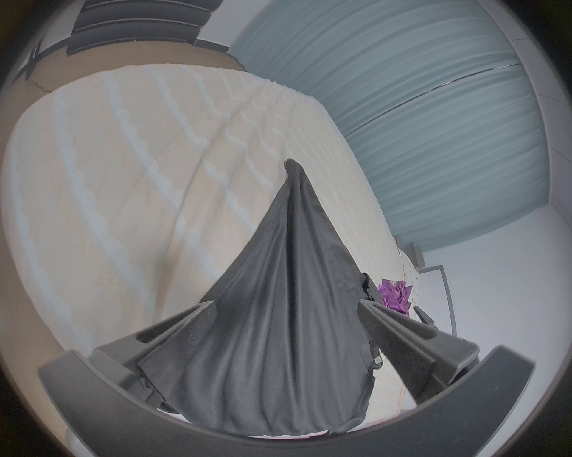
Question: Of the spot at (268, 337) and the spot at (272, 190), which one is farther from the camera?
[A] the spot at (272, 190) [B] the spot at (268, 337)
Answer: A

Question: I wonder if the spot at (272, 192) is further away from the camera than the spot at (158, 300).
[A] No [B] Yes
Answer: B

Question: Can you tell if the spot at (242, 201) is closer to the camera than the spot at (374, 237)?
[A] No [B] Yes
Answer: B

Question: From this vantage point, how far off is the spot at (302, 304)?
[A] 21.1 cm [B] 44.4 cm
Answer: A

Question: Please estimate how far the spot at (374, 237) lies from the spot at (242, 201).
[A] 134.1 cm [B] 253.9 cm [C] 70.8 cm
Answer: C

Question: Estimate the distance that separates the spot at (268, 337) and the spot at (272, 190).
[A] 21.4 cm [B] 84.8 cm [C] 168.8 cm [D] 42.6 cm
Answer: A

